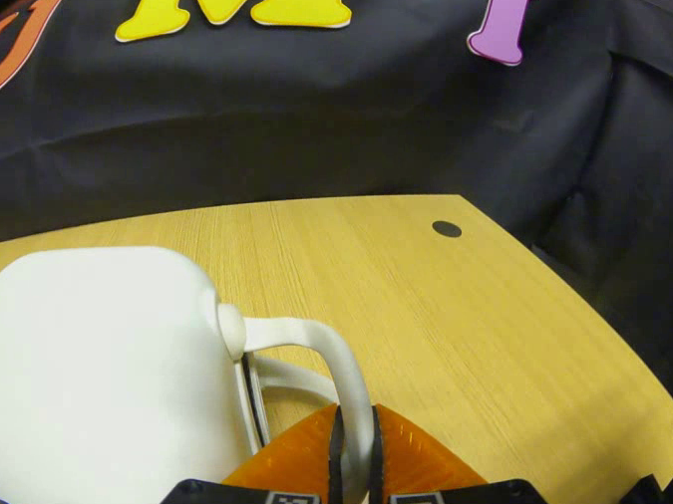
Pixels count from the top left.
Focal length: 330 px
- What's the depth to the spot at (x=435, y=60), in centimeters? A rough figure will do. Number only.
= 40
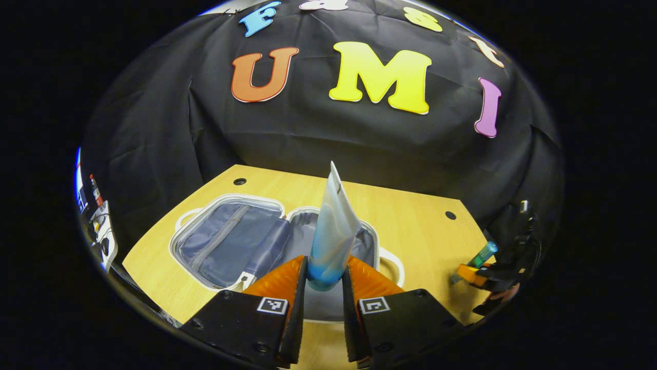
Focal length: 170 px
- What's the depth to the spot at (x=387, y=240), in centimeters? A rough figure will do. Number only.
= 37
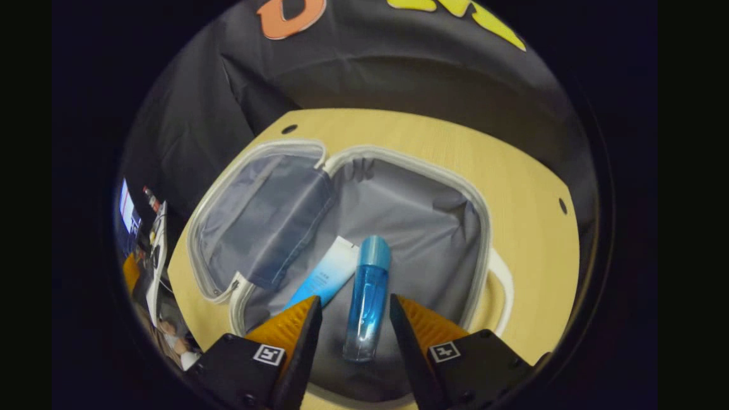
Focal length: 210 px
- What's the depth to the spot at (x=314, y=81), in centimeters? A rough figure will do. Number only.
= 45
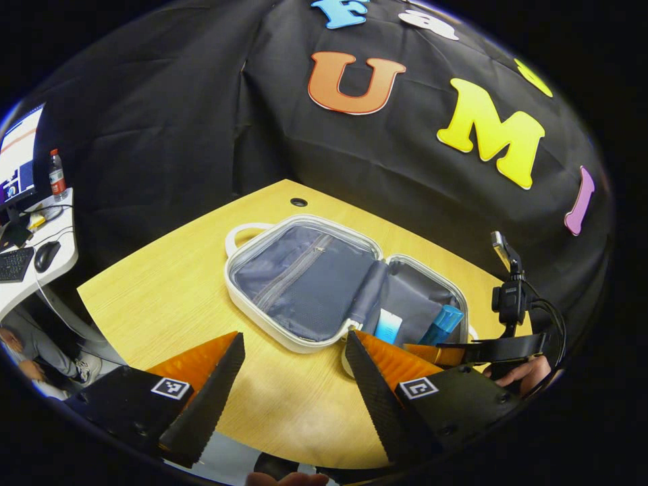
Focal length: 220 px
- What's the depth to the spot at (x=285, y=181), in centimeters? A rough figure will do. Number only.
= 72
